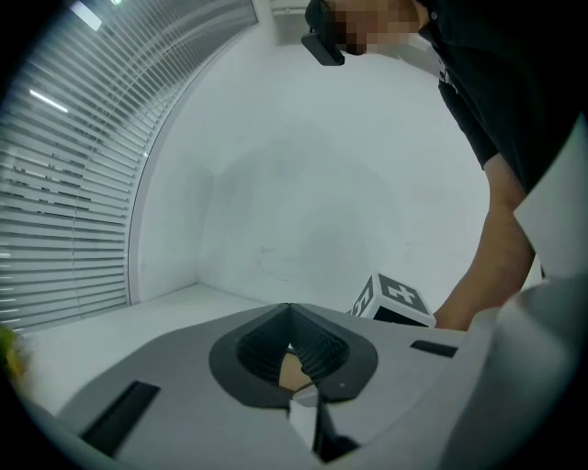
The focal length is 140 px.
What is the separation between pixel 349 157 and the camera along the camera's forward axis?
48.6cm

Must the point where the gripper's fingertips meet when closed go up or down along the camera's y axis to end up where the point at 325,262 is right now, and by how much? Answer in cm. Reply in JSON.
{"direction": "down", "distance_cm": 4.9}

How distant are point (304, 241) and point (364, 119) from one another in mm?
617

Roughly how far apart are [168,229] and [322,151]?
647 millimetres

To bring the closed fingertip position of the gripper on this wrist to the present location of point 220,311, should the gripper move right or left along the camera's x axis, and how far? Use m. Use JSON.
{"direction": "left", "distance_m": 0.234}

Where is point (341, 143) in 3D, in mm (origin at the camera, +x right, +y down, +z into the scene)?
(197, -375, 492)

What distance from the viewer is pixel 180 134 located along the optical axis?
34.5 centimetres

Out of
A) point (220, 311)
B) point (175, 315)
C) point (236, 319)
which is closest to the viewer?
point (236, 319)

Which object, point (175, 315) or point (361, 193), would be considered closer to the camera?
point (175, 315)

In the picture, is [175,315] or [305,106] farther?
[305,106]

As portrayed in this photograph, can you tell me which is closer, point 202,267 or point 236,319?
point 236,319

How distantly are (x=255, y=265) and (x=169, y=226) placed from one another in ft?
1.154

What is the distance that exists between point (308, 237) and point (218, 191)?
457 millimetres

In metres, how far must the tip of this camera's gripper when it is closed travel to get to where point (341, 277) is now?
0.416

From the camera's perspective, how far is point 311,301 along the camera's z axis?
1.580 ft

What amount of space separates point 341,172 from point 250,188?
36.7 cm

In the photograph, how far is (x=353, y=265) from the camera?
0.473m

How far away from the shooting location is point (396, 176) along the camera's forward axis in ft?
1.498

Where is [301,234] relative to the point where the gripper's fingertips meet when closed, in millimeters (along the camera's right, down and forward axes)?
(23, -54, 393)

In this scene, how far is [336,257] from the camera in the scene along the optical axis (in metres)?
0.483

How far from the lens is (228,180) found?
567 mm

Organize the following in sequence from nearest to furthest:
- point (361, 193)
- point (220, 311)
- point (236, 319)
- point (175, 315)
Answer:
point (236, 319)
point (175, 315)
point (220, 311)
point (361, 193)

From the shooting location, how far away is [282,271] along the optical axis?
509 millimetres

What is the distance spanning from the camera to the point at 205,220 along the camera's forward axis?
22.47 inches

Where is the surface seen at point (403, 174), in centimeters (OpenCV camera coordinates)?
(45.1, -24.6, 45.1)

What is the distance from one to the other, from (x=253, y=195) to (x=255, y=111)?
47.0 cm

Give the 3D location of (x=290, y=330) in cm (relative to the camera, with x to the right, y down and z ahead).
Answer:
(-0.2, 7.5, 9.6)
